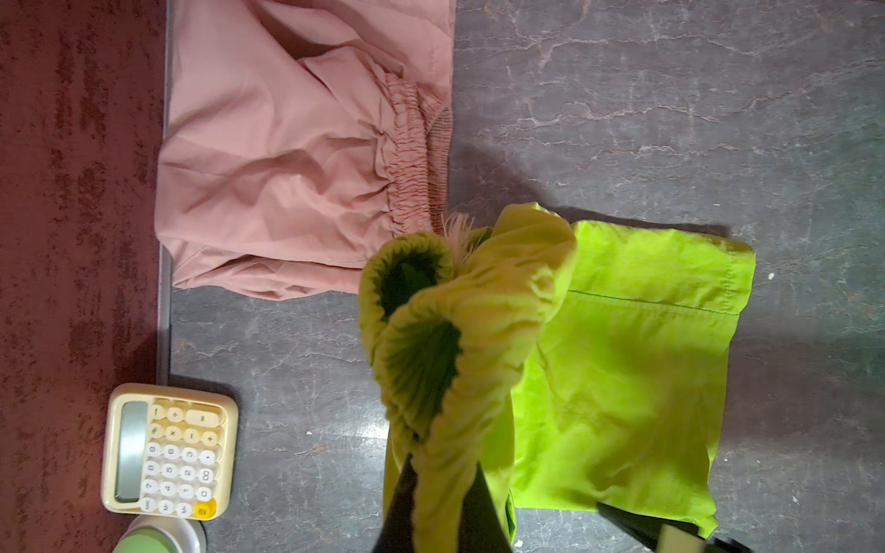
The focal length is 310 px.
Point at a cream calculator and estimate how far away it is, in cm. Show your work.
Pixel: (170, 434)
Edges: (162, 514), (175, 388)
Span in the image = √((175 − 162)² + (514 − 388)²) = 127 px
True span ≈ 12.5 cm
Depth = focal length × true span ÷ span in the image = 310 × 12.5 ÷ 127 = 30.5 cm
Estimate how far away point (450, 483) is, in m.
0.067
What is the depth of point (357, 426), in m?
0.349
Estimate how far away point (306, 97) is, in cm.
26.6
